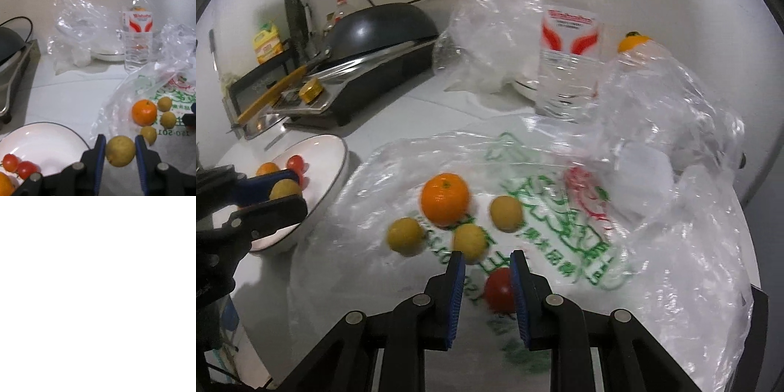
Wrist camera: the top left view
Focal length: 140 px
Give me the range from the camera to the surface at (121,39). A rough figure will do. The depth is 356 millimeters.
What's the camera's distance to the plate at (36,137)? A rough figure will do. I'd estimate 200 millimeters.
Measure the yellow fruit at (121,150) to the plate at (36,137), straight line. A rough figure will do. 151 millimeters
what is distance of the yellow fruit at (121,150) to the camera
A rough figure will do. 101 millimeters or so.
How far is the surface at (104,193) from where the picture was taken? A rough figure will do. It's about 141 millimeters away.
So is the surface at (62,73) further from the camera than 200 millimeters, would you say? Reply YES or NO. YES
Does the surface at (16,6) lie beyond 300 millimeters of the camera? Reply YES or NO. YES
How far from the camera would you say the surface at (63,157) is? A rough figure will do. Maybe 180 millimeters.
